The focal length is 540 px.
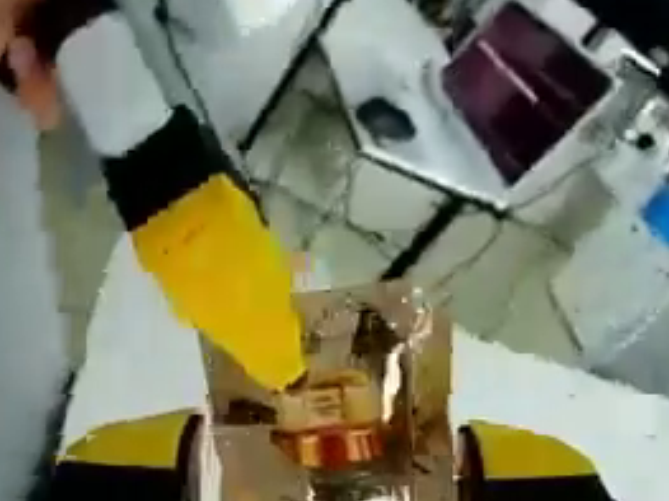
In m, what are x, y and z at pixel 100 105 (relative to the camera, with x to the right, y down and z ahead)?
(-0.053, -0.032, 0.111)

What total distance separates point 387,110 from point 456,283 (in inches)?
75.10

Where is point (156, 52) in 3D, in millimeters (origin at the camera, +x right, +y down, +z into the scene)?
(-43, -47, 119)

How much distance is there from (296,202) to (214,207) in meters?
2.047

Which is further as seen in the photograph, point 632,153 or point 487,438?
point 632,153

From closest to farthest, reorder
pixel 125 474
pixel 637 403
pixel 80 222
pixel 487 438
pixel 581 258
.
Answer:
pixel 125 474 < pixel 487 438 < pixel 637 403 < pixel 80 222 < pixel 581 258

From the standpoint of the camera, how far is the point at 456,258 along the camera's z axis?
2684 millimetres

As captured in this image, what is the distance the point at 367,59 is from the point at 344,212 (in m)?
1.364

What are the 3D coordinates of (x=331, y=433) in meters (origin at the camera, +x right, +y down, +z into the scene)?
(0.000, 0.042, 0.120)

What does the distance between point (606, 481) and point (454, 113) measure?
62.2 cm

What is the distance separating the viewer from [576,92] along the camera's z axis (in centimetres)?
66.9

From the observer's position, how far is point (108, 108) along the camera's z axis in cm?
11.1

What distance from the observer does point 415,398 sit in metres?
0.120

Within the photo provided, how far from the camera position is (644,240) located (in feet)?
8.381

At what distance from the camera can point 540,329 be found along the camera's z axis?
2657 millimetres

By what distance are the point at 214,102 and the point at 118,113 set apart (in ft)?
5.780

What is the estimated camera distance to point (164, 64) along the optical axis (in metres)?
0.119

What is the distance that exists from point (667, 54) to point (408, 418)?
543 mm

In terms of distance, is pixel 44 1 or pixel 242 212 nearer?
pixel 242 212

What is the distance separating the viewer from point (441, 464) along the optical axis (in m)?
0.119

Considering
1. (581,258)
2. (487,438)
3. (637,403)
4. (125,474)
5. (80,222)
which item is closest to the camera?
(125,474)

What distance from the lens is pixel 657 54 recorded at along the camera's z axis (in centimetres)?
48.0

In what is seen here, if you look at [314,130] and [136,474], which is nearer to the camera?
[136,474]
